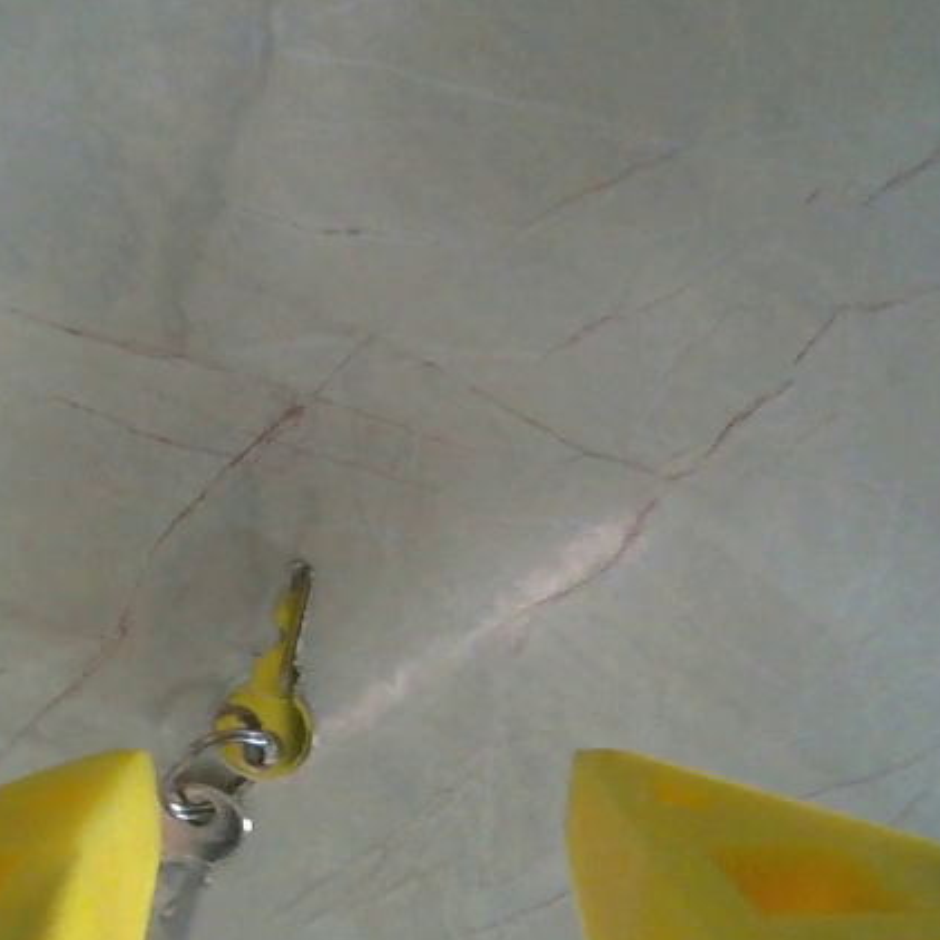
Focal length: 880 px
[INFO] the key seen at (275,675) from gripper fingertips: 0.03 m
